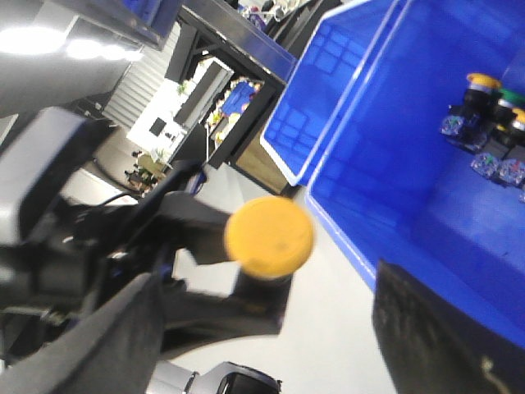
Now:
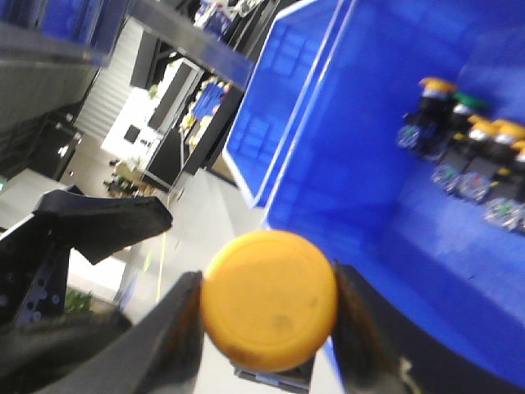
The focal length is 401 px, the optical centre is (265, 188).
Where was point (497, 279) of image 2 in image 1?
out of view
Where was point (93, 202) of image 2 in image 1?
moved
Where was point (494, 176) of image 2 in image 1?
out of view
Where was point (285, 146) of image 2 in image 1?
[332, 128]
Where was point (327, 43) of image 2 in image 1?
[380, 37]
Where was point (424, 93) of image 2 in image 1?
[471, 86]
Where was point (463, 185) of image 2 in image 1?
[502, 170]
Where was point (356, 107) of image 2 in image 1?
[403, 96]
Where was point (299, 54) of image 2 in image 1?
[342, 53]
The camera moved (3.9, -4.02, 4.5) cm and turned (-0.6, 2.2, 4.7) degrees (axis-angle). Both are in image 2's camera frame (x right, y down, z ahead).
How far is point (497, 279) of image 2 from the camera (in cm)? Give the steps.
Match in image 1: out of view, so can't triangulate
Depth by eye ≈ 34.9 cm
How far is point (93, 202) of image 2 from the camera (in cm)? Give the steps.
Match in image 1: it moved, so can't triangulate
Depth by eye ≈ 22.6 cm
